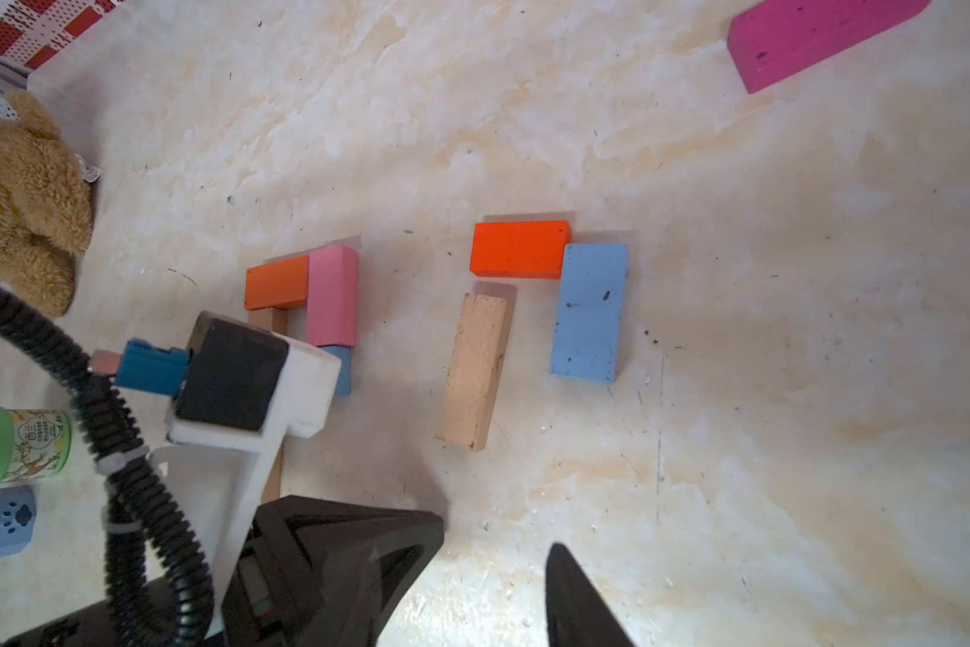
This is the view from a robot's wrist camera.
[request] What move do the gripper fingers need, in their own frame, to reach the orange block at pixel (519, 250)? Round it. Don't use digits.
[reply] Right by three centimetres / up by four centimetres / forward by fourteen centimetres.
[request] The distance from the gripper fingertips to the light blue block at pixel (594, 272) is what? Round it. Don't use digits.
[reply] Fourteen centimetres.
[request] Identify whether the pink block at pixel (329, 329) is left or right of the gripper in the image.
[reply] Left.
